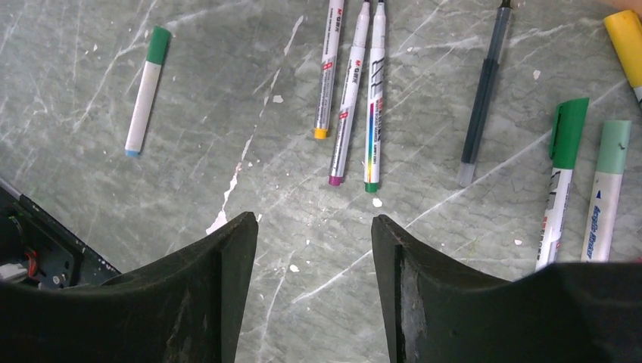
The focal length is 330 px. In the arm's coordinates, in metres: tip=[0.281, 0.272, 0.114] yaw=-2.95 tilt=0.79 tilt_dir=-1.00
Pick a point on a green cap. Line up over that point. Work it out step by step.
Green cap: pixel (571, 110)
Spot straight below the gripper: (366, 186)
Gap right in the picture ≈ 0.121 m
Gap up in the picture ≈ 0.053 m
Picture right, in the arm's axes = (cos(yaw), sin(yaw)) = (cos(-2.95), sin(-2.95)) = (-0.982, -0.190)
Picture up, in the arm's axes = (-sin(yaw), cos(yaw)) = (0.190, -0.982)
Move = gap right × picture right + gap up × picture up = 0.121 × (-0.982, -0.190) + 0.053 × (0.190, -0.982) = (-0.109, -0.075) m
Goal = tip + move = (0.281, 0.272) + (-0.109, -0.075) = (0.172, 0.197) m
Length of the move = √((-0.109)² + (-0.075)²) = 0.132 m
Lined up before the move (within 0.02 m)? 0.132 ≥ 0.02, so no
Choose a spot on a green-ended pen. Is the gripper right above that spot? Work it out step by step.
Green-ended pen: pixel (161, 34)
Spot straight below the gripper: (366, 186)
Gap right in the picture ≈ -0.182 m
Gap up in the picture ≈ 0.123 m
Picture right, in the arm's axes = (cos(yaw), sin(yaw)) = (cos(-2.95), sin(-2.95)) = (-0.982, -0.190)
Picture up, in the arm's axes = (-sin(yaw), cos(yaw)) = (0.190, -0.982)
Move = gap right × picture right + gap up × picture up = -0.182 × (-0.982, -0.190) + 0.123 × (0.190, -0.982) = (0.202, -0.086) m
Goal = tip + move = (0.281, 0.272) + (0.202, -0.086) = (0.483, 0.186) m
Length of the move = √(0.202² + (-0.086)²) = 0.220 m
Lined up (within 0.02 m)? 0.220 ≥ 0.02, so no
